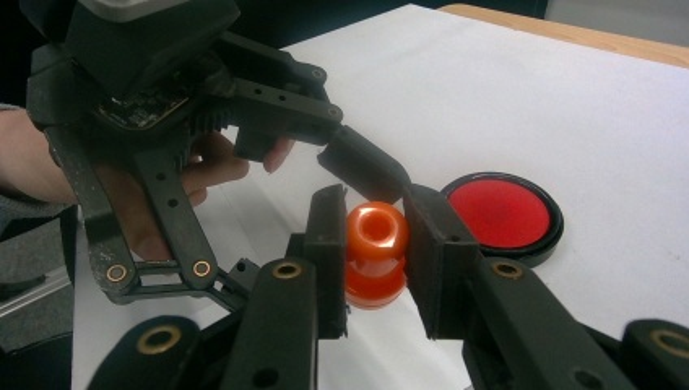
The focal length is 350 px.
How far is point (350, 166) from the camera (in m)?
0.153
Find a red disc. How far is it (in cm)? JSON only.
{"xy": [501, 210], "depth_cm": 19.9}
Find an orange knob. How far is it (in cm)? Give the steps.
Pixel: (376, 223)
Edge pixels: (375, 308), (379, 202)
Apparent size = √((379 − 375)² + (308 − 202)²) = 106 px
Physical size ≈ 2.9 cm
Depth = focal length × physical size ÷ apparent size = 350 × 2.9 ÷ 106 = 9.6 cm
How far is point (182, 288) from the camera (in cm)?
10.3
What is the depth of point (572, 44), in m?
0.371
